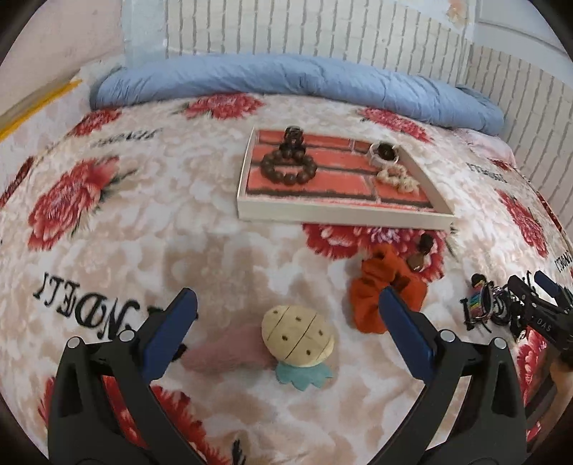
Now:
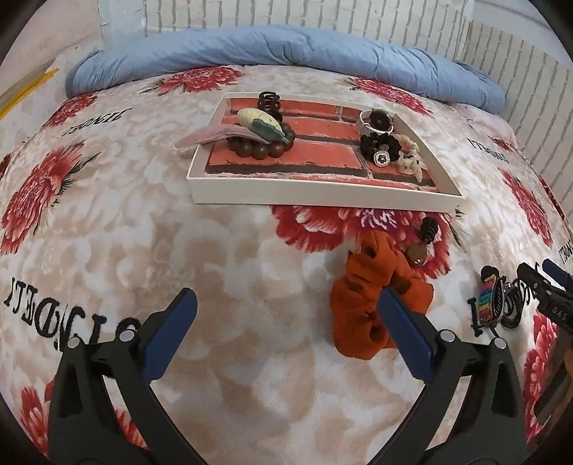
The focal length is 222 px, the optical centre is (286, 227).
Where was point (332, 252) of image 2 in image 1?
[350, 259]
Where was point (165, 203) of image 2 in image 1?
[214, 218]
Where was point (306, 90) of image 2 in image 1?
[322, 122]
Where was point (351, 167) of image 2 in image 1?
[363, 194]
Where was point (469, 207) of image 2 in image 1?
[463, 225]
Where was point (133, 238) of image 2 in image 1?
[185, 245]
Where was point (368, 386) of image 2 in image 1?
[380, 361]
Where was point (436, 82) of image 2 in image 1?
[439, 110]
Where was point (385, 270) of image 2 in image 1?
[391, 270]
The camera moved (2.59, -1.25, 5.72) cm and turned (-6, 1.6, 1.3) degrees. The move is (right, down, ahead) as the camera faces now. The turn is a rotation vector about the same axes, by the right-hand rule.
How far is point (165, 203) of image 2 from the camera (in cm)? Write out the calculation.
In image 1: (214, 218)
Lens distortion: too large to triangulate
Depth ≈ 20.5 cm
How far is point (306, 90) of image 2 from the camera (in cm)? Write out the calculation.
In image 1: (322, 122)
Lens distortion: too large to triangulate
Depth ≈ 43.8 cm
